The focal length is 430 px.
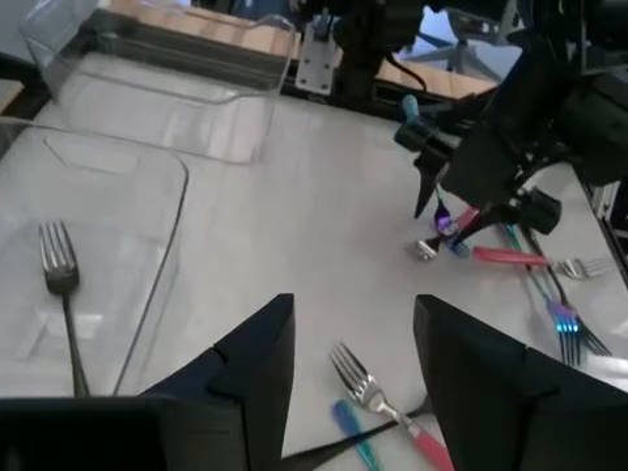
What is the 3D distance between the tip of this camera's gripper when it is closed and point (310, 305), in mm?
312

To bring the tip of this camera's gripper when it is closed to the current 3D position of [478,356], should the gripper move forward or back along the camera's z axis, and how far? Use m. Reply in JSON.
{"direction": "back", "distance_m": 0.037}

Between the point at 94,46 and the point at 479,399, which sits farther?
the point at 94,46

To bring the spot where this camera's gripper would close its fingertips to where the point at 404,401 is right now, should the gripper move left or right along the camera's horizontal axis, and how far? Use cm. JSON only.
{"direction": "right", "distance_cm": 7.0}

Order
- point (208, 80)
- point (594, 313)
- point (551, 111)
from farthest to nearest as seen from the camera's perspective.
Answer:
point (208, 80)
point (594, 313)
point (551, 111)

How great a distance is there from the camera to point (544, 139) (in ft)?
1.158

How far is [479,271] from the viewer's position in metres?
0.484

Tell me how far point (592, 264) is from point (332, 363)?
36.8 centimetres

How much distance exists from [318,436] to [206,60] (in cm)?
52.6

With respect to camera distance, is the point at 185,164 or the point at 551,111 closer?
the point at 551,111

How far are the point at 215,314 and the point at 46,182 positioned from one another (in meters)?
0.245

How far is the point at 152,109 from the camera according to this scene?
55.9 cm

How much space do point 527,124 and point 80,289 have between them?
42.3 cm

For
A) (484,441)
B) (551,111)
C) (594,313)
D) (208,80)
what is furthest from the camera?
(208,80)

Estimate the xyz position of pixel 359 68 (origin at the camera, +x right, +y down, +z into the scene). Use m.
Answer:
(0.062, -0.230, 0.585)

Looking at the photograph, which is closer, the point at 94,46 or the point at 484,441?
the point at 484,441

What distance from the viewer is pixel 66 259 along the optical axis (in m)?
0.395

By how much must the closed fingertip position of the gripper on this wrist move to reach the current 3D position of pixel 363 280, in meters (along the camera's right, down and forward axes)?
(0.041, 0.028, 0.338)

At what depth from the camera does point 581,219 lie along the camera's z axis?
58.3cm

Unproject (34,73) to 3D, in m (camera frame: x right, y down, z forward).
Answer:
(-0.332, -0.192, 0.501)

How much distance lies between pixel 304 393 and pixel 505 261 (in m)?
0.287

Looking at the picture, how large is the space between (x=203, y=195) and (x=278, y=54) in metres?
0.270

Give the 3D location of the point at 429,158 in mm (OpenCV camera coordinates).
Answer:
(113, -75, 415)

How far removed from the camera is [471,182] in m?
0.385

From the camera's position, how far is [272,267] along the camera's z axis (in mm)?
437

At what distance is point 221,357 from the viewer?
71mm

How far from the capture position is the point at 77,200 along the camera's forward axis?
0.451 m
